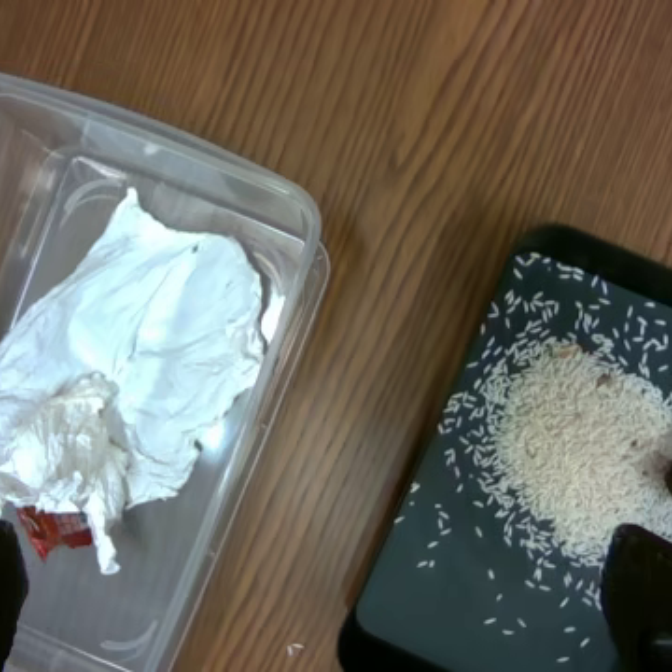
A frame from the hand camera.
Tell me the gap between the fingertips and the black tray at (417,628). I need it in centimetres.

Approximately 31.1 centimetres.

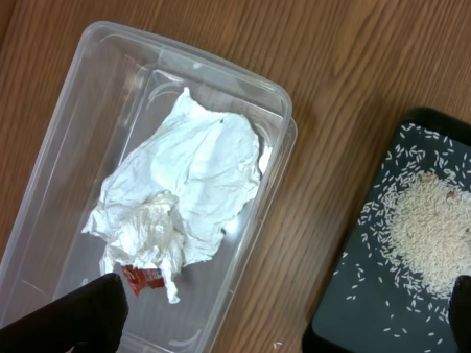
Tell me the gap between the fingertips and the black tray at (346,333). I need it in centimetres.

Approximately 31.1 centimetres.

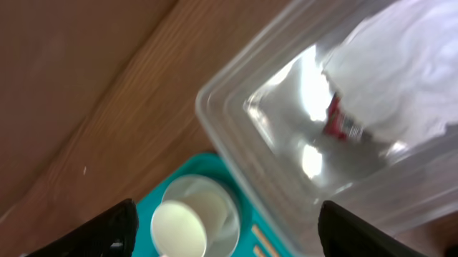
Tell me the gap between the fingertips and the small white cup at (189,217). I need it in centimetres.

Approximately 18.4 centimetres.

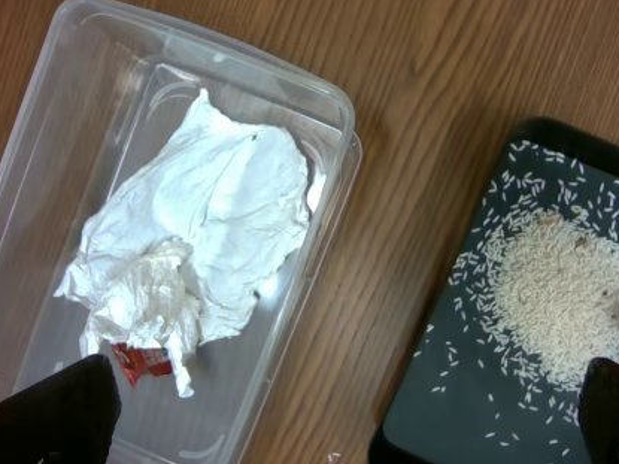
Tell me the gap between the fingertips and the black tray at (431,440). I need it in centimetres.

Approximately 31.1 centimetres.

